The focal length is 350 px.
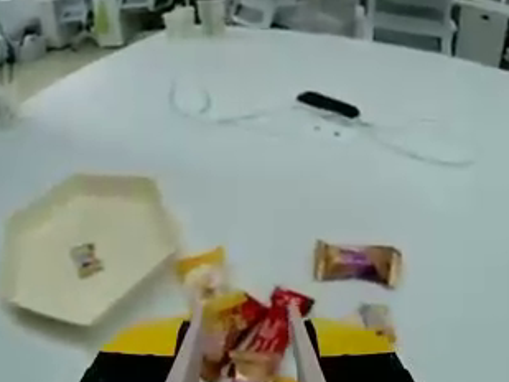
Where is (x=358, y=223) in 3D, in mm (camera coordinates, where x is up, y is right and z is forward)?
(-36, 114, 371)

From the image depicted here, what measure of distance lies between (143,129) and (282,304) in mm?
386

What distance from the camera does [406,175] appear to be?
1.417ft

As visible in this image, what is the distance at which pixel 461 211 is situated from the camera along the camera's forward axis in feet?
1.224

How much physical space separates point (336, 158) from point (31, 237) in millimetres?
403

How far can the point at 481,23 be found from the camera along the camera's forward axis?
76.36 inches

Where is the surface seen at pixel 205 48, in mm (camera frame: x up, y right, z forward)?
(388, -135, 892)

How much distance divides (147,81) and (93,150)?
0.281m

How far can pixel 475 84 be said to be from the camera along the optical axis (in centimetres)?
68.9

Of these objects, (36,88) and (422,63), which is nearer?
(422,63)

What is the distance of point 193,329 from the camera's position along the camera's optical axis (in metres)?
0.094

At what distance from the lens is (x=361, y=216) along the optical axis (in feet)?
1.246

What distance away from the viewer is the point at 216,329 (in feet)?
0.870

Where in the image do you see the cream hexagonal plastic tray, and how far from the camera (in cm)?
(36, 279), 30.7 cm

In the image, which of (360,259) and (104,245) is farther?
(104,245)

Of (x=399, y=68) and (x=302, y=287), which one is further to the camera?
(x=399, y=68)

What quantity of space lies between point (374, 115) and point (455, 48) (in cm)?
224.2

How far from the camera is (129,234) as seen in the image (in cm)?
35.8
